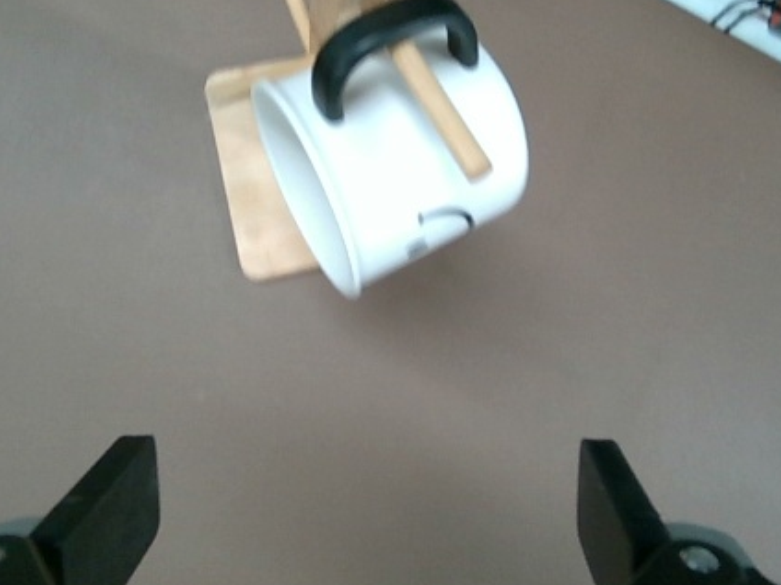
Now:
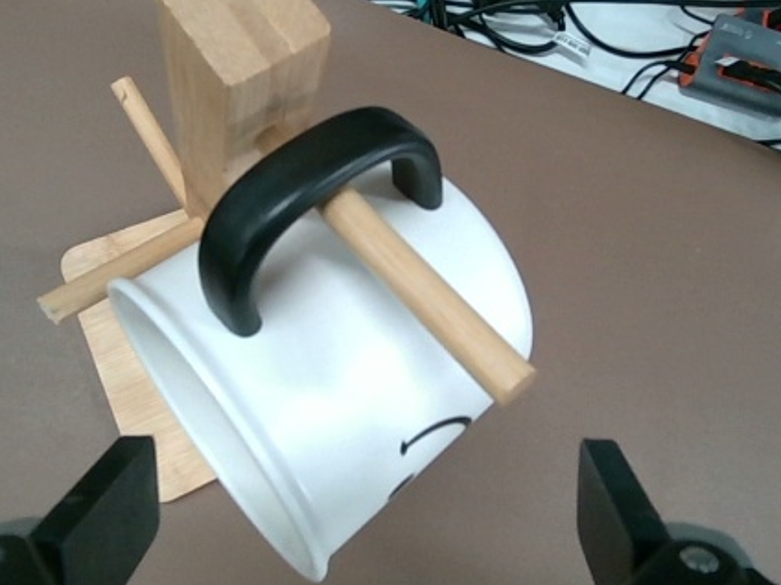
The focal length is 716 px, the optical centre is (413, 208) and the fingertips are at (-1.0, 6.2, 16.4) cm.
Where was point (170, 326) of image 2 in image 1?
[288, 108]
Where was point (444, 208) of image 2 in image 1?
[479, 71]
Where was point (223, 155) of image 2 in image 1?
[337, 9]
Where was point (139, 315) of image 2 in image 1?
[268, 102]
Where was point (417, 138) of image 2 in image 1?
[461, 16]
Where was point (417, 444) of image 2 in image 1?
[431, 221]
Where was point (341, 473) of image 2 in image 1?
[376, 223]
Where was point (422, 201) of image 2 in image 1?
[464, 62]
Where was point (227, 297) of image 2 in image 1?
[325, 98]
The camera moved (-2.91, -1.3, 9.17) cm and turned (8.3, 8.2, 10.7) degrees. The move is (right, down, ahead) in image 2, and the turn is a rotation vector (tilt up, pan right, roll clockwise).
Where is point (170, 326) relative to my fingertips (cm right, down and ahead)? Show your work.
Match in image 1: (288, 108)
Lens distortion: small
Without the rotation = (288, 108) rotated by (-8.3, -8.2, -10.7) degrees = (173, 246)
Disparity in y = 246 - 326 = -80 px
Pixels from centre = 246 - 208 = 38 px
Depth = (focal length × move down - pixels from centre × move ahead) / disparity = (716 × (-1.3) - 38 × 9.17) / (-80) = (-930.8 - 348.46) / (-80) = -1279.26 / (-80) = 16.0 cm
Right of the camera = (x - centre x) × depth / focal length = (170 - 413) × 16.0 / 716 = -5.4 cm
Down from the camera = (y - centre y) × depth / focal length = (326 - 208) × 16.0 / 716 = 2.6 cm
From the fingertips = (right, down, depth) - fingertips = (-5.4, 2.6, 16.0) - (-1.0, 6.2, 16.4) = (-4.4, -3.6, -0.4) cm
Between the fingers? no
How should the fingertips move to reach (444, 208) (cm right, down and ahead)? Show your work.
Match in image 1: (479, 71)
Lens distortion: small
Without the rotation = (479, 71) rotated by (-8.3, -8.2, -10.7) degrees = (360, 176)
Disparity in x = 360 - 444 = -84 px
Pixels from centre = 360 - 413 = -53 px
Depth = (focal length × move right - pixels from centre × move ahead) / disparity = (716 × (-2.91) - (-53) × 9.17) / (-84) = (-2083.56 - (-486.01)) / (-84) = -1597.55 / (-84) = 19.0 cm
Right of the camera = (x - centre x) × depth / focal length = (444 - 413) × 19.0 / 716 = 0.8 cm
Down from the camera = (y - centre y) × depth / focal length = (208 - 208) × 19.0 / 716 = 0.0 cm
From the fingertips = (right, down, depth) - fingertips = (0.8, 0.0, 19.0) - (-1.0, 6.2, 16.4) = (1.8, -6.2, 2.6) cm
Between the fingers? no
